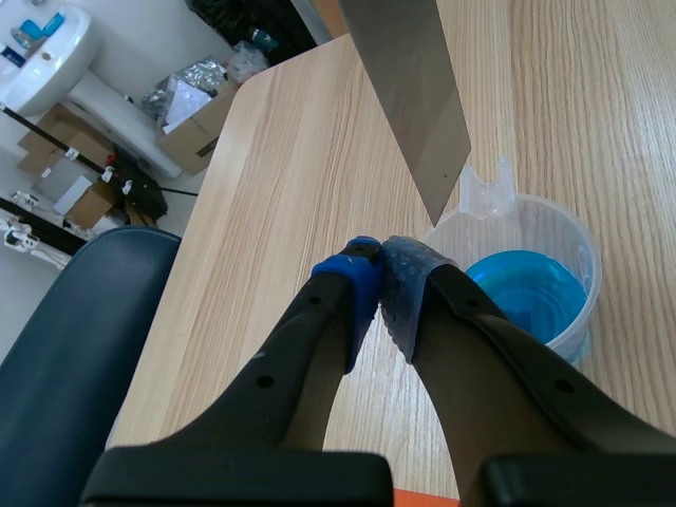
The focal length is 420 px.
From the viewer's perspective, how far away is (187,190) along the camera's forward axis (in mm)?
2099

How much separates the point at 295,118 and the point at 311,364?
1.630ft

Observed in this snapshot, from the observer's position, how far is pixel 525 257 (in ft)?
0.84

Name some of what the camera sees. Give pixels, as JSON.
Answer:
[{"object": "blue beaker", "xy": [529, 295]}, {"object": "plate", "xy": [411, 95]}]

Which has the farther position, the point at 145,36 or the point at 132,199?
the point at 145,36

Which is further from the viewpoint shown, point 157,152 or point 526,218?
point 157,152

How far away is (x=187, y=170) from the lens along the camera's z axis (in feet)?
7.04

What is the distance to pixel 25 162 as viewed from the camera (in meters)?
2.02

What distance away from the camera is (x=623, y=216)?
27.1cm

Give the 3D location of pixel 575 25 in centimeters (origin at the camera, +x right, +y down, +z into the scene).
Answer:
(20.9, -21.0, 36.7)

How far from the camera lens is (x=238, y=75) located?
6.569ft

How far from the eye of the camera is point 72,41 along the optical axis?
1.71 meters

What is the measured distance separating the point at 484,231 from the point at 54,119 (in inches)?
92.00

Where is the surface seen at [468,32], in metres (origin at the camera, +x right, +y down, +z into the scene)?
(0.134, -0.243, 0.436)

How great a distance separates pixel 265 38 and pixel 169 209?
38.74 inches

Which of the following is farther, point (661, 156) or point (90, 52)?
point (90, 52)

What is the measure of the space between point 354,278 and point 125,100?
7.789 feet

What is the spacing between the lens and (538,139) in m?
0.33
